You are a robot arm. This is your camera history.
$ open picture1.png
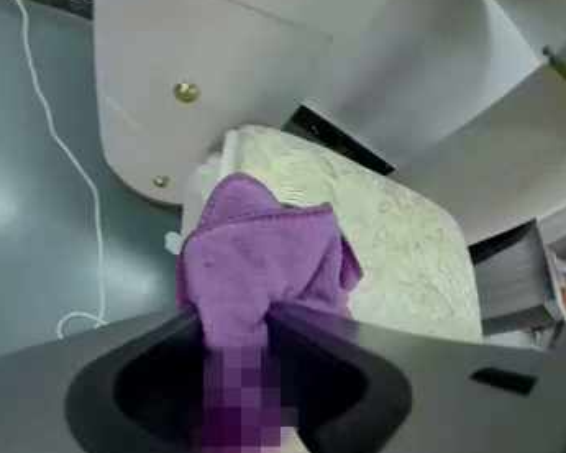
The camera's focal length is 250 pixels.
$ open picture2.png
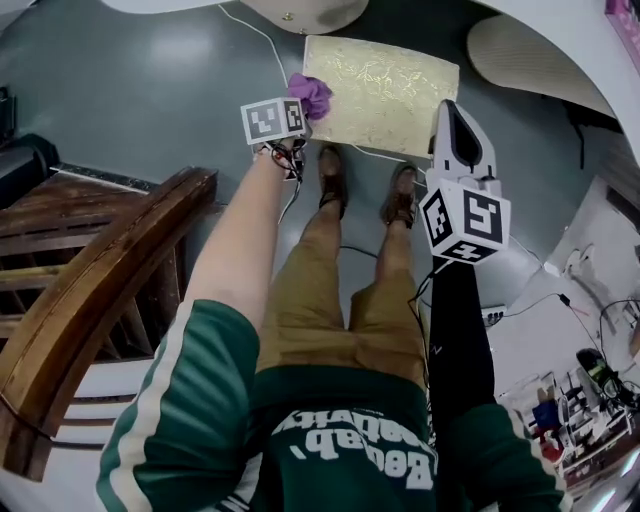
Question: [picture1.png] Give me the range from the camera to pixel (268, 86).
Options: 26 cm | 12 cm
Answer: 26 cm

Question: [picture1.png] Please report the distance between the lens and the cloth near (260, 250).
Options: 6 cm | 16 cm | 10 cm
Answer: 10 cm

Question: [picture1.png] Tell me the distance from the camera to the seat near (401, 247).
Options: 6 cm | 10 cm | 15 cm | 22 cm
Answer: 22 cm

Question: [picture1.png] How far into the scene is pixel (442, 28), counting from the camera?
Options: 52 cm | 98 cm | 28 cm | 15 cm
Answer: 52 cm

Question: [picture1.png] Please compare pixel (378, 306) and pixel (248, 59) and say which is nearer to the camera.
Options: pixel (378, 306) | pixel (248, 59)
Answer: pixel (378, 306)

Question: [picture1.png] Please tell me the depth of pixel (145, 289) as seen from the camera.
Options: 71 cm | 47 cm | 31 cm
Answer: 47 cm

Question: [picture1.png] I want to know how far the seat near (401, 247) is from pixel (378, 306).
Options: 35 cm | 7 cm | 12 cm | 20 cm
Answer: 7 cm

